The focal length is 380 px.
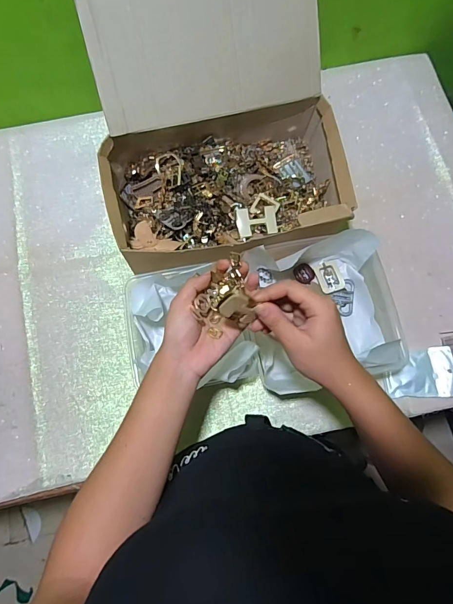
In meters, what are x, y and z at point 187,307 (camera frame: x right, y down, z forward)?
(-0.040, 0.005, 0.384)

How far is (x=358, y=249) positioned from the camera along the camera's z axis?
0.561 m

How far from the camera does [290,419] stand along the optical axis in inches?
21.86

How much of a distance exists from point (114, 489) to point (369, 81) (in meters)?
0.757

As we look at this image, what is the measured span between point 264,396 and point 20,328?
0.379 meters

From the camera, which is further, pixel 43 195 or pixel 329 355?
pixel 43 195

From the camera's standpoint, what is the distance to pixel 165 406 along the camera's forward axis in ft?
1.195

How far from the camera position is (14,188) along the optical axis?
62.5cm

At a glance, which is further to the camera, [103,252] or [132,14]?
[103,252]

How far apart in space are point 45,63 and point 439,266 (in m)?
0.676

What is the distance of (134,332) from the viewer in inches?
20.22

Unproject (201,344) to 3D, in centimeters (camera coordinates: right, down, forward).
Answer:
(-2.6, 4.2, 38.6)

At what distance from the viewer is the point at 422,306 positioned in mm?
603

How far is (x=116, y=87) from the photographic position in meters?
0.506

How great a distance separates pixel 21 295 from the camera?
1.886 ft

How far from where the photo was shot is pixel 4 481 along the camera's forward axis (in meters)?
0.510

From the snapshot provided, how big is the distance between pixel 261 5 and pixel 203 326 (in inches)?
17.24

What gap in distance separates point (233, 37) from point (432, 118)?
0.385 metres

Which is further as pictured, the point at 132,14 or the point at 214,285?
the point at 132,14

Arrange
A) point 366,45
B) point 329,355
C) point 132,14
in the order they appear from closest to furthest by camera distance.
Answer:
point 329,355, point 132,14, point 366,45

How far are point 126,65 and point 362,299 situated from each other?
1.558 feet

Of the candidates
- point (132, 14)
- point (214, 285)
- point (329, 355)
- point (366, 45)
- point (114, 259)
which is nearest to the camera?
point (329, 355)

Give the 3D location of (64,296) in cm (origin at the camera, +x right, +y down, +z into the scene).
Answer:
(-25.1, -1.0, 57.7)
